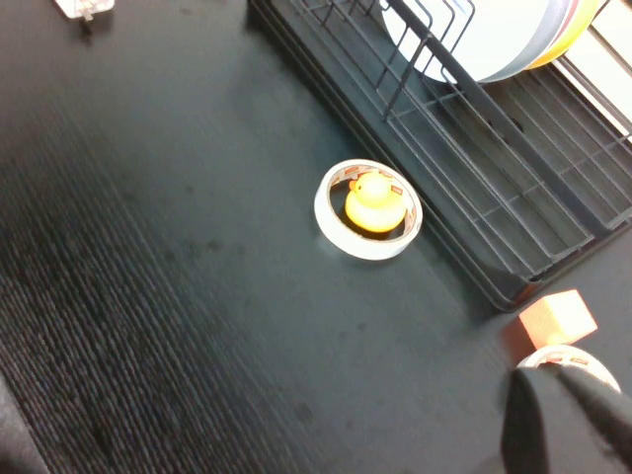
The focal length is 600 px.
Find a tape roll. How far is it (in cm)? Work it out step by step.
Pixel: (367, 249)
Edge pixels: (319, 186), (416, 234)
Size in the image = sqrt((416 - 319)**2 + (234 - 186)**2) = 108 px
True size ~ 9.0 cm
Depth = focal length * true size / size in the image = 600 * 9.0 / 108 = 50.0 cm
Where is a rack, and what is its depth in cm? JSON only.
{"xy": [518, 170], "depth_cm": 60.2}
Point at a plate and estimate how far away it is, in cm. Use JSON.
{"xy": [504, 25], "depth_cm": 58.0}
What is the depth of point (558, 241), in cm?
56.7
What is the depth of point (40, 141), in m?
0.46
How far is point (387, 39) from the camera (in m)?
0.63
